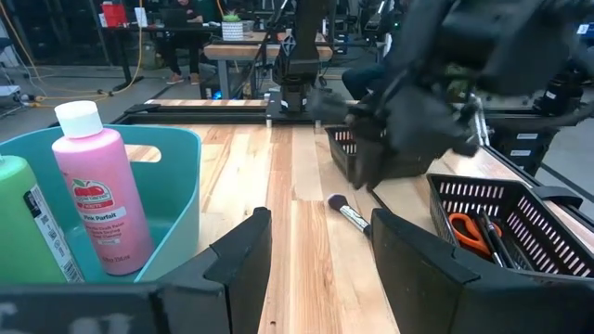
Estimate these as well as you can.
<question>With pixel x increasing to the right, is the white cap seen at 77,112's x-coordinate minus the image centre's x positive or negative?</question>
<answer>negative</answer>
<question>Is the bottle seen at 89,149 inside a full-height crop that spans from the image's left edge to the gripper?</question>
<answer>yes</answer>
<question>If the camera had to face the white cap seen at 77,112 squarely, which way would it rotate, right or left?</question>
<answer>left</answer>
